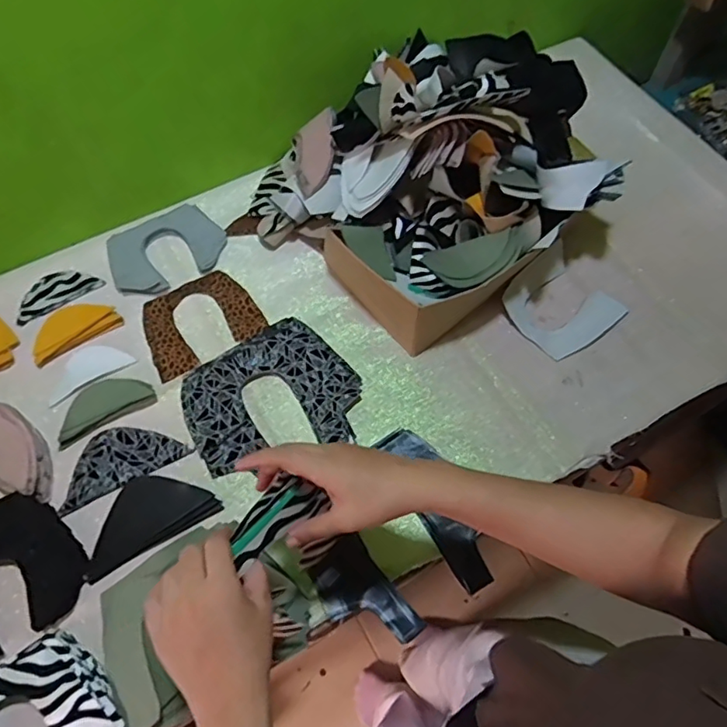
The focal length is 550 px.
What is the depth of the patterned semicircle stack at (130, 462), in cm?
63.3
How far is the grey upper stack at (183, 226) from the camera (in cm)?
75.5
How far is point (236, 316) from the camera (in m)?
0.72
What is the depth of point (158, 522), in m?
0.59
